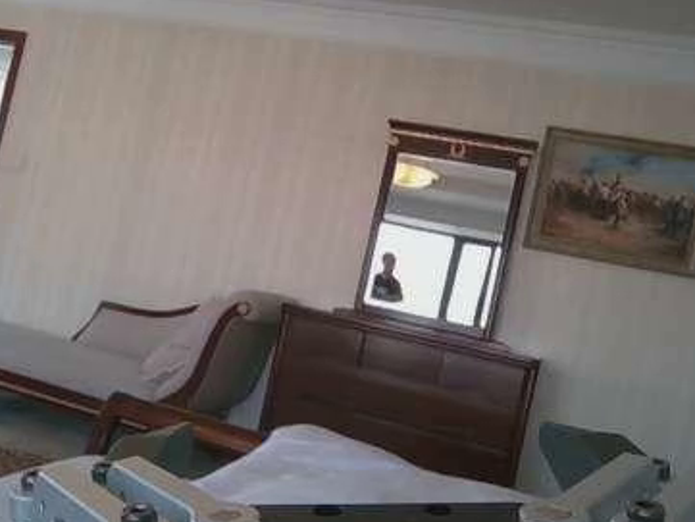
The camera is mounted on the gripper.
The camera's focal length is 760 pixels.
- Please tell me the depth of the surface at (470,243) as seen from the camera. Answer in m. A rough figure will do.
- 3.6 m
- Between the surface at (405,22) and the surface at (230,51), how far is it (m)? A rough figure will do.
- 0.9 m
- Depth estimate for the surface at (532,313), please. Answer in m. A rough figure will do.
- 3.6 m
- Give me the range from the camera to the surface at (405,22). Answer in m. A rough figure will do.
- 3.8 m
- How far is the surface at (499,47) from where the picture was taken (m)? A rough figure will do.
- 3.7 m
